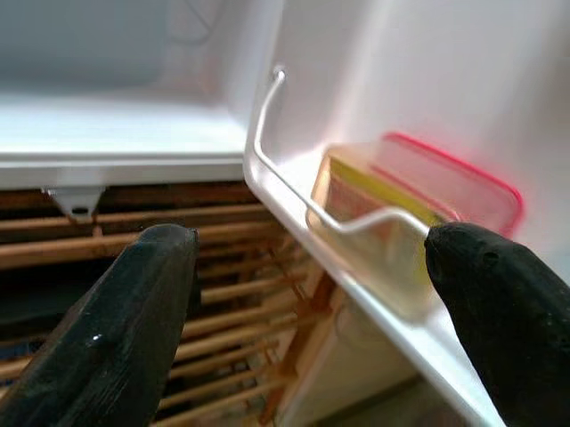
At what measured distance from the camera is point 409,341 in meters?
0.185

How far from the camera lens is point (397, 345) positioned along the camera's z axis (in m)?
0.191

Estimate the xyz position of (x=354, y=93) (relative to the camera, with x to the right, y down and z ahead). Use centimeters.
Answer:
(5.2, -8.5, 26.7)

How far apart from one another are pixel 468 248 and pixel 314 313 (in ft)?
1.797

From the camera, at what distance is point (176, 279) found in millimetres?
81

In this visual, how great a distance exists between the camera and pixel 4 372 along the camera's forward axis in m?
0.362

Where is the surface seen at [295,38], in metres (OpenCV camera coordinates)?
(0.008, -0.115, 0.242)

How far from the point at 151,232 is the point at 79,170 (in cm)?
27.6

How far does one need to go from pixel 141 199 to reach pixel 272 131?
0.155 meters

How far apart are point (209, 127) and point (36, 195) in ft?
0.599

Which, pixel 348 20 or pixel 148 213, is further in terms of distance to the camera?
pixel 148 213

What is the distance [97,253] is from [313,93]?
0.218 metres

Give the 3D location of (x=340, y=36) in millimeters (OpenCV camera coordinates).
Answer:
(40, -121, 250)

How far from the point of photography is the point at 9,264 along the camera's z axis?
10.69 inches

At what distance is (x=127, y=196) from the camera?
0.341 m

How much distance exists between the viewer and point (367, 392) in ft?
2.820

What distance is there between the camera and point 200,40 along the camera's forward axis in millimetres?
466

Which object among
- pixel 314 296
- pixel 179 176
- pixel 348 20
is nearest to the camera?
pixel 348 20

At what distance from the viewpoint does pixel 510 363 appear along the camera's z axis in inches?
2.74

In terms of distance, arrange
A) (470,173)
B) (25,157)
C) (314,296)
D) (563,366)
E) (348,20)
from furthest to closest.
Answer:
(314,296) > (25,157) > (348,20) > (470,173) > (563,366)

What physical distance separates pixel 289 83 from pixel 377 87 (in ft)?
0.204

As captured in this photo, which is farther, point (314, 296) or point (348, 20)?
point (314, 296)

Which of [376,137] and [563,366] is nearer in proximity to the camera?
[563,366]
